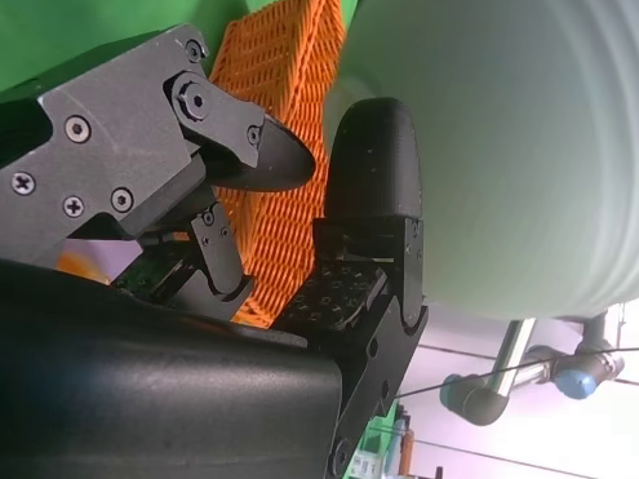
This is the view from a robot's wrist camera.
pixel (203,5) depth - 0.363 m.
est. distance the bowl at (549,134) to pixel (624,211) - 0.038 m.
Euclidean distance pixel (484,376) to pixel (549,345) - 0.338 m.
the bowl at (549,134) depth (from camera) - 0.163 m.
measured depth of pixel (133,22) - 0.293 m.
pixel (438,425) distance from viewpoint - 1.782 m.
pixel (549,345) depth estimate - 1.626 m.
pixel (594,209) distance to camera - 0.167 m.
